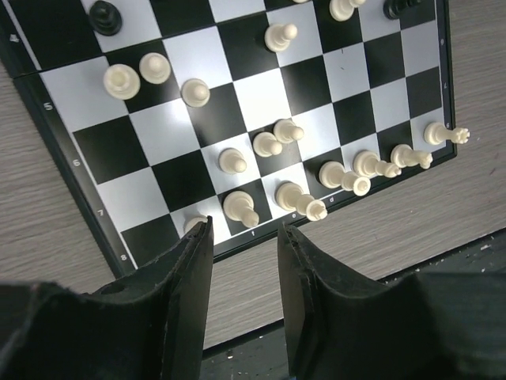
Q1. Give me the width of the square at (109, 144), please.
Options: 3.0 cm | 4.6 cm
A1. 3.0 cm

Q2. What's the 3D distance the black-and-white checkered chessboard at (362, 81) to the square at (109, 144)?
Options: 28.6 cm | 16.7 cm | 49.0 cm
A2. 16.7 cm

